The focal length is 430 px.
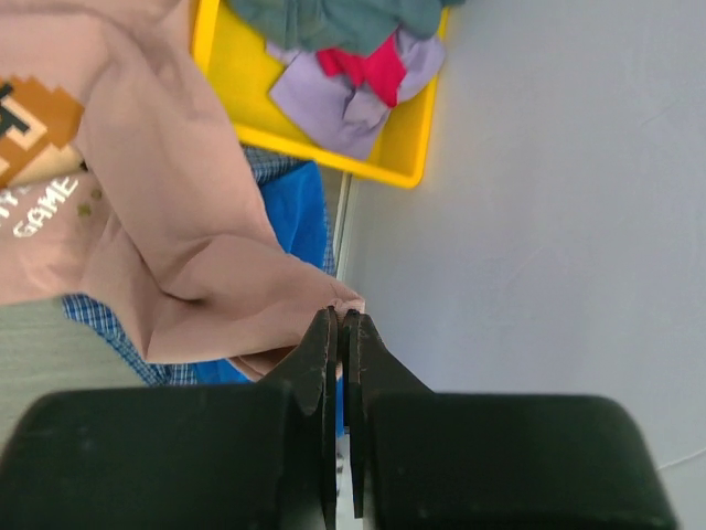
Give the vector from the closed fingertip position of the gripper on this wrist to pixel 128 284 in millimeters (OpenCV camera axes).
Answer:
(-141, -5, 124)

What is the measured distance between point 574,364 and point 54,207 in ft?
1.33

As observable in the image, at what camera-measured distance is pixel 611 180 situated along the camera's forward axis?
1.045 feet

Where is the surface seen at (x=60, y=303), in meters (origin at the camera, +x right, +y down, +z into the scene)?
(-0.227, 0.030, 0.329)

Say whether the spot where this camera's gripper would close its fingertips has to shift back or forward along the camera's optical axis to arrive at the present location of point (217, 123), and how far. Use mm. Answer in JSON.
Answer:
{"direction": "forward", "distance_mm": 144}

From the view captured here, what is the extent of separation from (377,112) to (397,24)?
8.8 centimetres

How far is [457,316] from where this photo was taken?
16.38 inches

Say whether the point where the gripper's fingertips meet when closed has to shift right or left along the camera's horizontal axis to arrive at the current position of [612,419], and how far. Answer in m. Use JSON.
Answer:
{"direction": "right", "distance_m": 0.023}

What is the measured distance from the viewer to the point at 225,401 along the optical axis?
0.03 meters

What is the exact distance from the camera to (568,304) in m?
0.34

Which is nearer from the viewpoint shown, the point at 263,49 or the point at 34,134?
the point at 34,134

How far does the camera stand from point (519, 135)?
382mm

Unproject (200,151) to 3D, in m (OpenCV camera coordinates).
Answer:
(-0.103, -0.075, 0.288)

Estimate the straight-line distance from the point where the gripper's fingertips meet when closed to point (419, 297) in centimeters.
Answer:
31.5

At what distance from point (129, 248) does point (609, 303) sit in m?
0.34

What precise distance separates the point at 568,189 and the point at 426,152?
0.17 meters

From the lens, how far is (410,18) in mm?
392

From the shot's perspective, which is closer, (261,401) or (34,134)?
(261,401)

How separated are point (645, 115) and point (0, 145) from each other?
0.45m

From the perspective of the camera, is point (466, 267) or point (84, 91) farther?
point (466, 267)

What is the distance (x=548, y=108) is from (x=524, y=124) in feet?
0.08

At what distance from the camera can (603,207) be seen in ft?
1.05

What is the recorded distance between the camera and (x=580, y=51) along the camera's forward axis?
0.34 meters

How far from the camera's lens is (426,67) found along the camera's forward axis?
427 mm

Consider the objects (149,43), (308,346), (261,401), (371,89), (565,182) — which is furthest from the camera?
(371,89)

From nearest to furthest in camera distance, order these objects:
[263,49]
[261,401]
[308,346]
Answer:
[261,401], [308,346], [263,49]

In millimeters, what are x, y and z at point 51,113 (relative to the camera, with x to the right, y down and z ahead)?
(-214, -107, 301)
